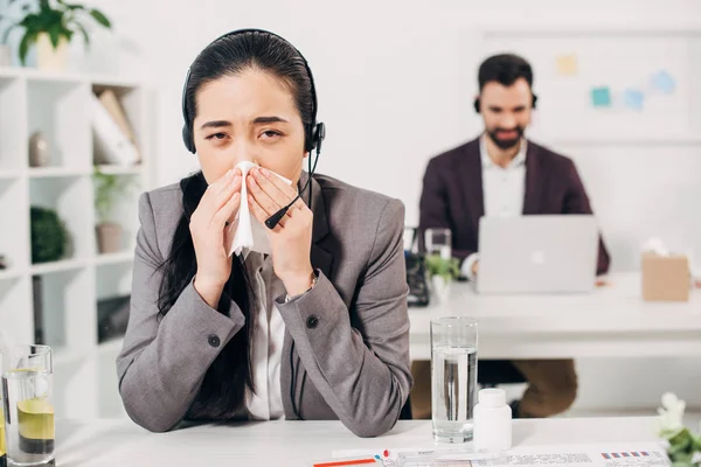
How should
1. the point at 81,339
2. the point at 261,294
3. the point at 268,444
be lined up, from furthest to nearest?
1. the point at 81,339
2. the point at 261,294
3. the point at 268,444

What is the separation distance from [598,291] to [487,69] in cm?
119

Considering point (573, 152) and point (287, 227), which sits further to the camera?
point (573, 152)

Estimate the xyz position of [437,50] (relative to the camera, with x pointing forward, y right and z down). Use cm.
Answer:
(387, 39, -82)

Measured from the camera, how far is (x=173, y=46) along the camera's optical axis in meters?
3.96

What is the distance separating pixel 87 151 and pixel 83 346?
0.77 metres

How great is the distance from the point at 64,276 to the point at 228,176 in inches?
91.1

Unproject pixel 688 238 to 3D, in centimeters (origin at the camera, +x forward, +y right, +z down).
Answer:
(386, 152, 2)

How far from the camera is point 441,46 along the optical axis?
386 cm

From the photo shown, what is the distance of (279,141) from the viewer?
4.39ft

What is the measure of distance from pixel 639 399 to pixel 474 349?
117 inches

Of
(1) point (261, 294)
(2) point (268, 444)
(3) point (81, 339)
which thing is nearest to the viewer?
(2) point (268, 444)

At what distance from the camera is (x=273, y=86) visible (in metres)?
1.34

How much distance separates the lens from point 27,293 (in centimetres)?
303

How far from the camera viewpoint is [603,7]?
3812 millimetres

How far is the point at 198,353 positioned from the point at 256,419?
0.18 m

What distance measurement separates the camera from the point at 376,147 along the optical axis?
12.9 ft

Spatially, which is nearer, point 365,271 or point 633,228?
point 365,271

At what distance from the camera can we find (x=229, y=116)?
131cm

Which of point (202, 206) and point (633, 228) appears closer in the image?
point (202, 206)

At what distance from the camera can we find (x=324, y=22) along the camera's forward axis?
3.90 meters

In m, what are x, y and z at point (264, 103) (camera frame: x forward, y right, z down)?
(1.32, -0.13, -0.20)

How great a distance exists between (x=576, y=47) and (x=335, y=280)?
2.71 meters
